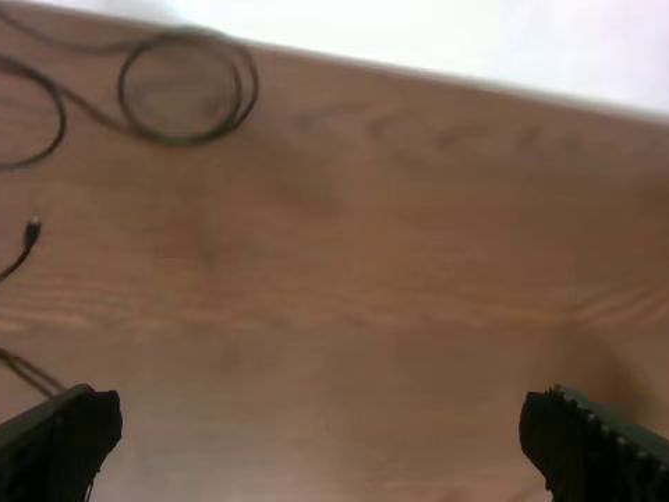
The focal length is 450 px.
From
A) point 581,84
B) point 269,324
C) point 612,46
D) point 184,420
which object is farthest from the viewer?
point 581,84

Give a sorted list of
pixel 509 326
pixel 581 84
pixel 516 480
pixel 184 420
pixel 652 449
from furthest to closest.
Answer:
pixel 581 84 → pixel 509 326 → pixel 516 480 → pixel 184 420 → pixel 652 449

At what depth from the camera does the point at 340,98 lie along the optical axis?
22.82 inches

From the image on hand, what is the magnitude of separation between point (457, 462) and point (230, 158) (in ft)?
1.38

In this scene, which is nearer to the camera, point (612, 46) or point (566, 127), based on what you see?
point (612, 46)

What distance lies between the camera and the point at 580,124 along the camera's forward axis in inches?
28.22

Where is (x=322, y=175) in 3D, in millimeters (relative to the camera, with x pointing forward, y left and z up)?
(541, 15, 90)

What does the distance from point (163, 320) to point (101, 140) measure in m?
0.20

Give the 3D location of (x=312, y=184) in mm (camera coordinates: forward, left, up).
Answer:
(533, 26, 78)

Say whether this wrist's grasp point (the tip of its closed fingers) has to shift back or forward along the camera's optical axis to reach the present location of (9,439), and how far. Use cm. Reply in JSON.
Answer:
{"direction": "back", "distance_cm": 2.8}

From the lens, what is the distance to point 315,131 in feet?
1.81

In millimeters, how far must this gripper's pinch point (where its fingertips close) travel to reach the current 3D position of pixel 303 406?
385

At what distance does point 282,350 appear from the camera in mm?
468

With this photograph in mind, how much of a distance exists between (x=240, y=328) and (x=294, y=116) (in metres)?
0.26

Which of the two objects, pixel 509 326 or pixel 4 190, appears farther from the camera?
pixel 509 326

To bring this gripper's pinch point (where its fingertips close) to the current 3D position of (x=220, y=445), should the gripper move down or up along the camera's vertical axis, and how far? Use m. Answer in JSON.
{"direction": "down", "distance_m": 0.150}

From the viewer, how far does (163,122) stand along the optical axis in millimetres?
493

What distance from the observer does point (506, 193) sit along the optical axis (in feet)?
2.06

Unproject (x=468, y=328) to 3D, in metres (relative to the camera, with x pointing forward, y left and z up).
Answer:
(0.548, -0.161, -0.093)

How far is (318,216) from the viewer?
1.717ft

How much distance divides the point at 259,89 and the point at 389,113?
0.17 metres

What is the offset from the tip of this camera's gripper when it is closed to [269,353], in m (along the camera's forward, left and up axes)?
(0.367, 0.063, -0.071)

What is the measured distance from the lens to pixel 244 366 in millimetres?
451

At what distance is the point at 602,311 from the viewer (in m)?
0.62

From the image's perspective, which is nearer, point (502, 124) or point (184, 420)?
point (184, 420)

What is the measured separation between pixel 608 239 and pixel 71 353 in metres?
0.70
